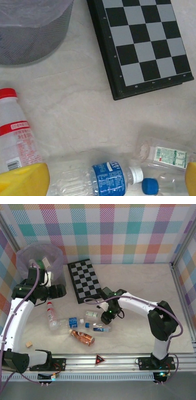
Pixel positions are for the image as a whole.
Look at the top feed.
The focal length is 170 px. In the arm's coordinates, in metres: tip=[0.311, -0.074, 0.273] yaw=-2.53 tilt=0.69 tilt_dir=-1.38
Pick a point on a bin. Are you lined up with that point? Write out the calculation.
Bin: at (20, 39)
Where the gripper would land, going straight down: (74, 146)
Gap right in the picture ~ -0.082 m
Gap up in the picture ~ 0.143 m
Picture right, in the arm's axes = (cos(yaw), sin(yaw)) = (cos(-2.53), sin(-2.53)) = (-0.819, -0.574)
Picture up, in the arm's axes = (-sin(yaw), cos(yaw)) = (0.574, -0.819)
Move = gap right * picture right + gap up * picture up = -0.082 * (-0.819, -0.574) + 0.143 * (0.574, -0.819) = (0.149, -0.070) m
Goal = tip + move = (0.311, -0.074) + (0.149, -0.070) = (0.460, -0.144) m
Length of the move = sqrt(0.149**2 + (-0.070)**2) = 0.165 m
Lined up (within 0.02 m)? 0.165 >= 0.02, so no
